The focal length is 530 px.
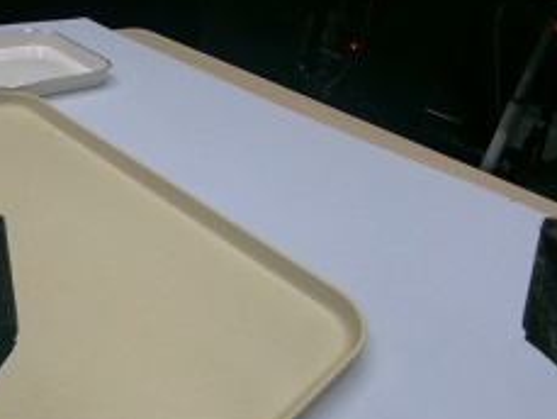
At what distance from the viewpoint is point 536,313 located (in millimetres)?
92

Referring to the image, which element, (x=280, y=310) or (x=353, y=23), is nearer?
(x=280, y=310)

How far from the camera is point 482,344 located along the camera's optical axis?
0.313m

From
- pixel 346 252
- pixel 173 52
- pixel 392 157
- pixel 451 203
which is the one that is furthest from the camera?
pixel 173 52

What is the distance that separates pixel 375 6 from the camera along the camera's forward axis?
196.4 cm

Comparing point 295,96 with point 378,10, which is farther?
point 378,10

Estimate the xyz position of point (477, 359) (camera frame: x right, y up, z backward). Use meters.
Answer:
(0.108, -0.082, -0.302)

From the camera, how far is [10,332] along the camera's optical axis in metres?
0.083

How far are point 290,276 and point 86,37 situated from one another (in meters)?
0.497

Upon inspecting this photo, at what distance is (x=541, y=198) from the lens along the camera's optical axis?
52.3 centimetres

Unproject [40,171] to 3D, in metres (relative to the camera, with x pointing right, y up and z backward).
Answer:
(-0.174, 0.028, -0.370)

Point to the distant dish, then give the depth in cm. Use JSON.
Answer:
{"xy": [15, 59], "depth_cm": 54.9}

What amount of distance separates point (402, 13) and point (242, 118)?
1.622 m

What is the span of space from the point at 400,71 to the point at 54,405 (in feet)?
6.538

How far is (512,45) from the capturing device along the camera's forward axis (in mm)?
1822

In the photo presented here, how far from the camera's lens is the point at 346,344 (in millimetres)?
284

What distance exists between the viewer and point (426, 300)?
0.337 meters

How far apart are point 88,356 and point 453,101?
195.3 cm

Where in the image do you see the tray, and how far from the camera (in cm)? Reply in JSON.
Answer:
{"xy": [71, 276], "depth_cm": 28.7}
